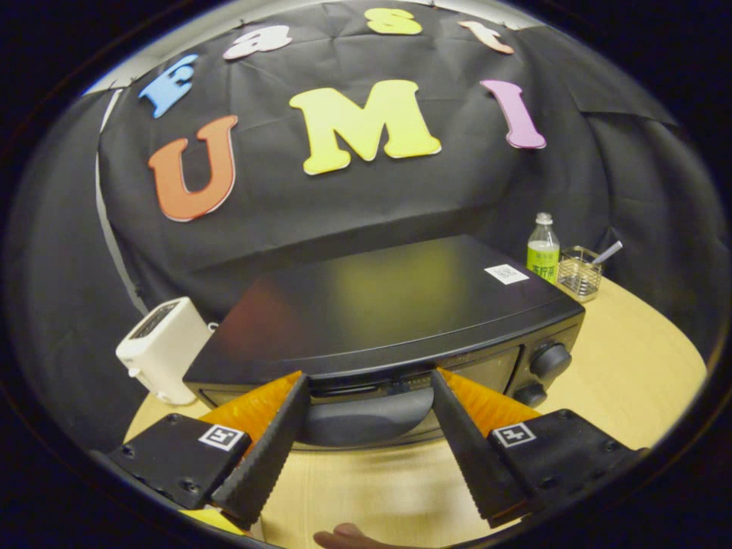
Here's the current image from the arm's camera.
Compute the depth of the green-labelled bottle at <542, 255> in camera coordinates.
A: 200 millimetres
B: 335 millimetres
B

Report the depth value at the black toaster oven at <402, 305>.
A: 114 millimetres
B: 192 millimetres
B

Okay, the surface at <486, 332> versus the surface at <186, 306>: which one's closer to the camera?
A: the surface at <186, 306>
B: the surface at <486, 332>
B

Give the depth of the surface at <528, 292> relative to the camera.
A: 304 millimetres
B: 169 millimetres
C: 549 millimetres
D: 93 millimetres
B

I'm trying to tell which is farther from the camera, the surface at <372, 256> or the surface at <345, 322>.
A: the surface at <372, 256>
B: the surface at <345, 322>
A

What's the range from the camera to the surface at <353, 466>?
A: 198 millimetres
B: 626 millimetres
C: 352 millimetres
A

